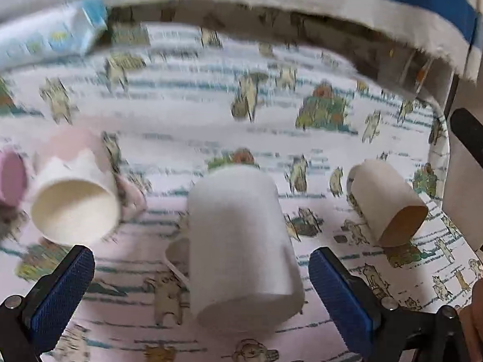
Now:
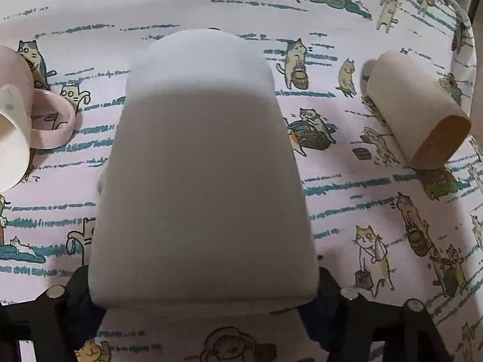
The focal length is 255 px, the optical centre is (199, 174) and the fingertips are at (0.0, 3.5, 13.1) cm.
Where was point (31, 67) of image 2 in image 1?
[110, 155]
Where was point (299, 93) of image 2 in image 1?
[299, 196]
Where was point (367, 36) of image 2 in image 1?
[354, 148]
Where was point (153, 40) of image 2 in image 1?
[203, 152]
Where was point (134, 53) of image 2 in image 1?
[187, 159]
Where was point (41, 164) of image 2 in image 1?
[117, 230]
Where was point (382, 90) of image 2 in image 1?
[361, 190]
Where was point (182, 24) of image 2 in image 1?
[224, 143]
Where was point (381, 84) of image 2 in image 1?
[360, 186]
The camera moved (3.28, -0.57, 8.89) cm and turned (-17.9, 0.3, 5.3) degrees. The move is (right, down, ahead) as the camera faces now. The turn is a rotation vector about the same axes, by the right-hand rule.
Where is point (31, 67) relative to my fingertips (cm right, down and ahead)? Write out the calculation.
In image 1: (110, 155)
Lens distortion: too large to triangulate
Depth ≈ 16.7 cm
Right of the camera ≈ -14.2 cm
Down from the camera ≈ -9.0 cm
Offset = (right, down, depth) - fingertips = (-14.2, -9.0, 16.7) - (0.0, 3.5, 13.1) = (-14.2, -12.5, 3.6) cm
Between the fingers? no
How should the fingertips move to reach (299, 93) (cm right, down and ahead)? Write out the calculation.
In image 1: (299, 196)
Lens distortion: too large to triangulate
Depth ≈ 21.4 cm
Right of the camera ≈ 9.3 cm
Down from the camera ≈ -7.5 cm
Offset = (right, down, depth) - fingertips = (9.3, -7.5, 21.4) - (0.0, 3.5, 13.1) = (9.3, -11.0, 8.3) cm
Between the fingers? no
